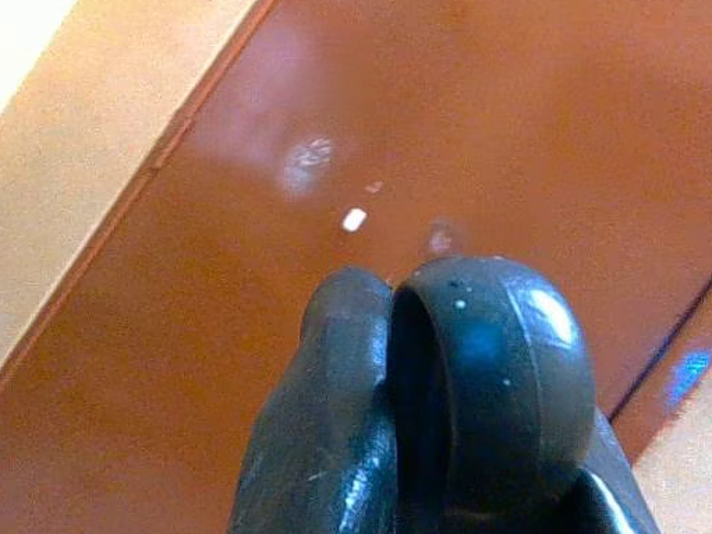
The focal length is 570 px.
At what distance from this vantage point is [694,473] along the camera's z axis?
550 millimetres

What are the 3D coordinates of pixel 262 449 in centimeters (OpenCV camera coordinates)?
(-1.0, 2.0, 6.2)

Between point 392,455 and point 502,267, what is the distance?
0.082 ft

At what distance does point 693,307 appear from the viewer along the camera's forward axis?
0.586 meters

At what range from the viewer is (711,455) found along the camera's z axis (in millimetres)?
549

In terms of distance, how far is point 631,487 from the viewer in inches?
2.41

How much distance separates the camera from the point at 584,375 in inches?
2.34

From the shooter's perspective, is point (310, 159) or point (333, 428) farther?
point (310, 159)

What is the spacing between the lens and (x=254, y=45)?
0.936 meters

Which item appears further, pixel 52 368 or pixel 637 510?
pixel 52 368

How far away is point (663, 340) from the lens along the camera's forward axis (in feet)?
1.899

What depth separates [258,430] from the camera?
66mm

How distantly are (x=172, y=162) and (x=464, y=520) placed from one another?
957 mm

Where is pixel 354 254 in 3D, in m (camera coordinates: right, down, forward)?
(-0.001, -0.018, 0.776)

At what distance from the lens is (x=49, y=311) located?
96.6cm

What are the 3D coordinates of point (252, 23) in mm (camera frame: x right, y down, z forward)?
(-173, -412, 945)

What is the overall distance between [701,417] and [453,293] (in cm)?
62.8

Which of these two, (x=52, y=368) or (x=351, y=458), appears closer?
(x=351, y=458)

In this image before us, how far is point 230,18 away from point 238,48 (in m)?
0.077

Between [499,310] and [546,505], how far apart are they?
2.0 cm

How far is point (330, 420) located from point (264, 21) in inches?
39.10
